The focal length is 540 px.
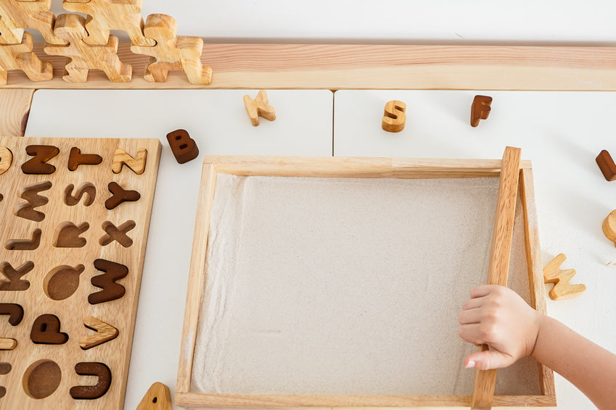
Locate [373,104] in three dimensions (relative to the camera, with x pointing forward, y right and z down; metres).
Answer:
(0.84, 0.10, -0.16)

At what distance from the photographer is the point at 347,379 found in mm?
638

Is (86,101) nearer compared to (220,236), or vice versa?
(220,236)

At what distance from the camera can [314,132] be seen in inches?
32.3

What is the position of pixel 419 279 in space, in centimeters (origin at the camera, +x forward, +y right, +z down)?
(68, 15, 10)

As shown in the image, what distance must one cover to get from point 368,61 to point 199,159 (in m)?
0.31

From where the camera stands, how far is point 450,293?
0.67 metres

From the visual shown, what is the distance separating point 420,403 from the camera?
1.95ft

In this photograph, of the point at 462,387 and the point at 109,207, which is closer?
the point at 462,387

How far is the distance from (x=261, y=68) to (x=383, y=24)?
8.4 inches

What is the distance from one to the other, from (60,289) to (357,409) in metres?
0.43

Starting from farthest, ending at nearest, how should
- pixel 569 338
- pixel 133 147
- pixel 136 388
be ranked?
pixel 133 147 → pixel 136 388 → pixel 569 338

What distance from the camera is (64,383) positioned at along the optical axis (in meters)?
0.69

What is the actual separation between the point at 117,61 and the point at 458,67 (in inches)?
20.7

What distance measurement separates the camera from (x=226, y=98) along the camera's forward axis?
0.86m

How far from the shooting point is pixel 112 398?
0.67 m

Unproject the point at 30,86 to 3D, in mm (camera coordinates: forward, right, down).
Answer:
(897, -429, -184)

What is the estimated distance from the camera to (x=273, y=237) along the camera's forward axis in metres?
0.73

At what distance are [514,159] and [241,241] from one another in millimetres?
373

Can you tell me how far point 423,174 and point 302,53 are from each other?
309 millimetres

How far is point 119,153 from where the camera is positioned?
0.80m

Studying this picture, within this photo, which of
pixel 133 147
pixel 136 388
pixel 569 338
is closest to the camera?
pixel 569 338
